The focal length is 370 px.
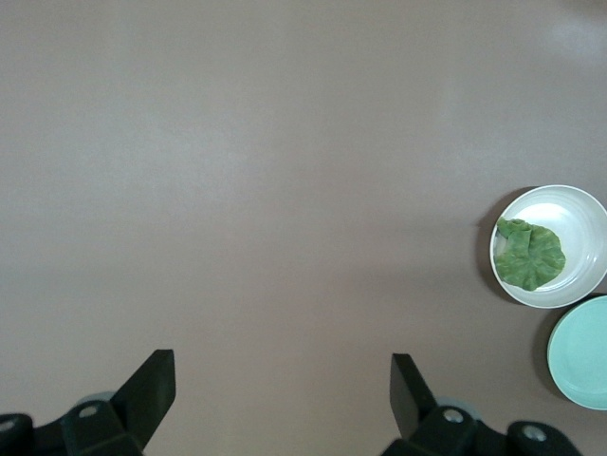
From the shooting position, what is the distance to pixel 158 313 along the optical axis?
2.014 ft

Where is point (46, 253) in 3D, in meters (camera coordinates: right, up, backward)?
(-0.428, -0.035, -0.601)

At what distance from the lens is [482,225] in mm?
598

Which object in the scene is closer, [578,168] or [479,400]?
[578,168]

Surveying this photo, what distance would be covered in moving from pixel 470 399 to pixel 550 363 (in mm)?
144

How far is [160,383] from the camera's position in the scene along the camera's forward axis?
13.8cm

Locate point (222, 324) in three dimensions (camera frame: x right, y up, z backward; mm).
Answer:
(-141, -155, -617)

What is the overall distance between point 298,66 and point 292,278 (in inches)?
13.18

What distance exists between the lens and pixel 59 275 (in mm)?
605

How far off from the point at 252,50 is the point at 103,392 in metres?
0.620

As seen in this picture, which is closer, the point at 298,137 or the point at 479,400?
the point at 298,137

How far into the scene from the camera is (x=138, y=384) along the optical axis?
0.405 feet

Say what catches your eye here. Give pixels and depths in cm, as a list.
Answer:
- lettuce (531, 255): 58.5 cm
- green plate (583, 352): 61.8 cm

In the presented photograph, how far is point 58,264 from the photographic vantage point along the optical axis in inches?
23.74

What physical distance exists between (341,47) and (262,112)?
0.158 meters

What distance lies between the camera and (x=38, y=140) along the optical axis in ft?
1.897

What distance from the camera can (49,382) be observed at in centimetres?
62.8
